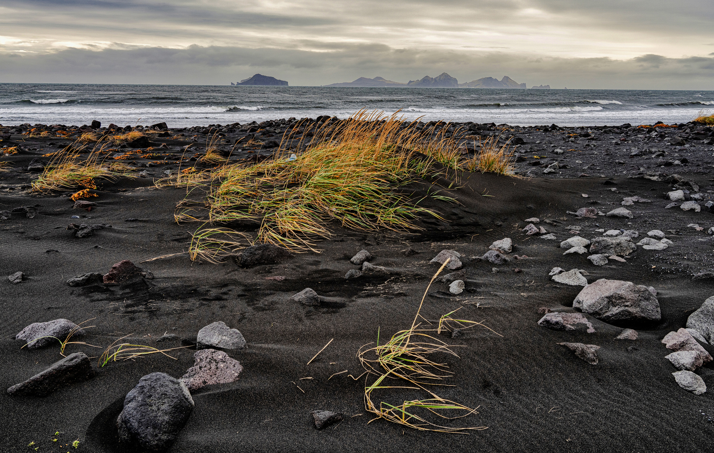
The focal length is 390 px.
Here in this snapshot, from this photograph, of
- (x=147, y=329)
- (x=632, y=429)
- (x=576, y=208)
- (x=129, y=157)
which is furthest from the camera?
(x=129, y=157)

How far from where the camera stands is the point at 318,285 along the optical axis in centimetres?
246

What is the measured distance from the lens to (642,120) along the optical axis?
19141mm

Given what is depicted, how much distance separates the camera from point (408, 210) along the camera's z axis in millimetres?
3709

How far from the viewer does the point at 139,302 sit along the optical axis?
210cm

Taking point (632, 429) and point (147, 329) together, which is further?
point (147, 329)

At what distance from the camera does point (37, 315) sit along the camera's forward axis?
1.95 m

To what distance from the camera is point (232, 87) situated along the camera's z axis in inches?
2591

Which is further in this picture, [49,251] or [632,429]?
[49,251]

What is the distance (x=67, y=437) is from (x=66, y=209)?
329 centimetres

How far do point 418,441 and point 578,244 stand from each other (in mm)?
2335

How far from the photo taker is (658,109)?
90.4 ft

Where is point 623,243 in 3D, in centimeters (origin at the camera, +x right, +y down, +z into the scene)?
(192, 12, 282)

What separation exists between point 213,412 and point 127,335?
699 millimetres

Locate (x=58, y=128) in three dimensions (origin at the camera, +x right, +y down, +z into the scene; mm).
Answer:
(-8893, -2931, 11641)

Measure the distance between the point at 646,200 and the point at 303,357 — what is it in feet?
14.8

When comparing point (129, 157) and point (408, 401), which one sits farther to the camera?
point (129, 157)

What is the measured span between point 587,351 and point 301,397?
1.23 m

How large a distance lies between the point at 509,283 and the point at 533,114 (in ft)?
78.3

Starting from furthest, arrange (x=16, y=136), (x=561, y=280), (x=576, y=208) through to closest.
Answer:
(x=16, y=136) > (x=576, y=208) > (x=561, y=280)

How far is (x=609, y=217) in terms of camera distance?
3.93m

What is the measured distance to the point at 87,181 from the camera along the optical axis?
14.6ft

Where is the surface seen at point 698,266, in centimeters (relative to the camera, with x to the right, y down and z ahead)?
(219, 25, 251)
